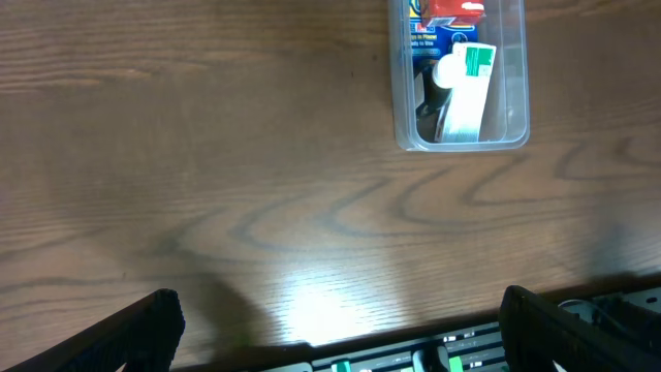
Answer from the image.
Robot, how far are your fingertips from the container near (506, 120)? around 373 mm
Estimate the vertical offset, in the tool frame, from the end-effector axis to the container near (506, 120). down: 29 mm
